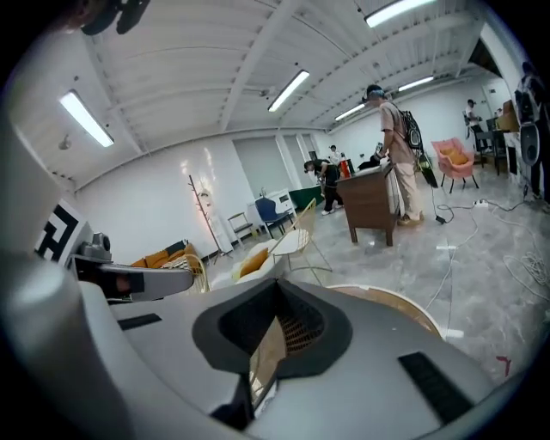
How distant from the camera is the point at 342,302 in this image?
0.063 m

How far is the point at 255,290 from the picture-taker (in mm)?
82

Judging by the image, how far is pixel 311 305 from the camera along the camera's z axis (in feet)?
0.209

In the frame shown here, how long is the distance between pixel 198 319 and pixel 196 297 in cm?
2.3

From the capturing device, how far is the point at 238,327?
0.062m

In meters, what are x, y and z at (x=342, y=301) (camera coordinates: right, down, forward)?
(0.039, 0.050, 0.064)

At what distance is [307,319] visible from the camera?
0.213 ft

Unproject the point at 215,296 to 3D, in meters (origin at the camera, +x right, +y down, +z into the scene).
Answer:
(-0.040, 0.052, 0.074)

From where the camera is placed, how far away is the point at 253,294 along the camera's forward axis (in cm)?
7.7

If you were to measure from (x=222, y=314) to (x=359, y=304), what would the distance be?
75 millimetres

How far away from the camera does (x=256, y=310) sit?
7.7 centimetres

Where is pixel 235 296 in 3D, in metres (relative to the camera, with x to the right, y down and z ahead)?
(-0.026, 0.051, 0.073)

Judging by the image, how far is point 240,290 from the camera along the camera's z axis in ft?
0.271

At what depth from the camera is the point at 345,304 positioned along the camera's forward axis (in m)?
0.061
